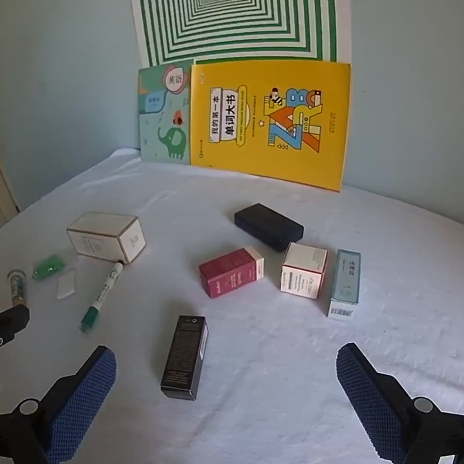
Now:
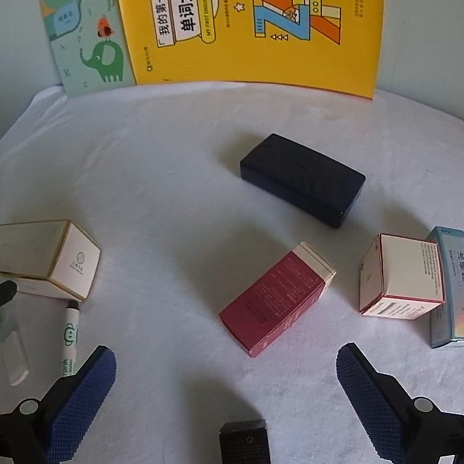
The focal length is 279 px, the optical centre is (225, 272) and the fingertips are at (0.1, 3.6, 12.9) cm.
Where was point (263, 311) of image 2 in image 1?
[219, 267]
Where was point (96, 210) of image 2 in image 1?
[147, 226]
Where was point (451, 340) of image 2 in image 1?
[330, 299]
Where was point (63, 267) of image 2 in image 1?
[126, 237]
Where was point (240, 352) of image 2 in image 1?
[205, 296]
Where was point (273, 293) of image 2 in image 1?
[227, 261]
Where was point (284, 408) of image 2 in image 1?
[220, 326]
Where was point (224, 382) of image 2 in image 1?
[191, 307]
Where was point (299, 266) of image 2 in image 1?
[245, 254]
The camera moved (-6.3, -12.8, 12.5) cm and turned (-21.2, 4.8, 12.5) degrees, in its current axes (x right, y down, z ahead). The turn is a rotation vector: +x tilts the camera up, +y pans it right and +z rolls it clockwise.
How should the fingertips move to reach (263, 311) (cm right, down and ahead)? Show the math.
Match in image 1: (219, 267)
Lens distortion: small
With the camera's turn undone = (219, 267) rotated by (21.2, -4.8, -12.5) degrees = (181, 163)
Shift in y = 163 − 311 = -148 px
Pixels from centre = 163 − 272 = -109 px
Depth = (focal length × move down − pixels from centre × move ahead) ÷ shift = (279 × (-12.8) − (-109) × 12.5) ÷ (-148) = (-3571.2 − (-1362.5)) ÷ (-148) = -2208.7 ÷ (-148) = 14.9 cm
Right of the camera = (x − centre x) × depth ÷ focal length = (263 − 225) × 14.9 ÷ 279 = 2.0 cm
Down from the camera = (y − centre y) × depth ÷ focal length = (311 − 272) × 14.9 ÷ 279 = 2.1 cm
Offset = (right, down, depth) − fingertips = (2.0, 2.1, 14.9) − (0.1, 3.6, 12.9) = (1.9, -1.5, 2.0) cm
Would the fingertips close on that exact spot? no
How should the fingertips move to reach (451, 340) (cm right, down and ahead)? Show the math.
Match in image 1: (330, 299)
Lens distortion: too large to triangulate
Depth ≈ 12.3 cm
Right of the camera ≈ 13.6 cm
Down from the camera ≈ 4.1 cm
Offset = (right, down, depth) − fingertips = (13.6, 4.1, 12.3) − (0.1, 3.6, 12.9) = (13.5, 0.5, -0.6) cm
Would the fingertips close on that exact spot? no
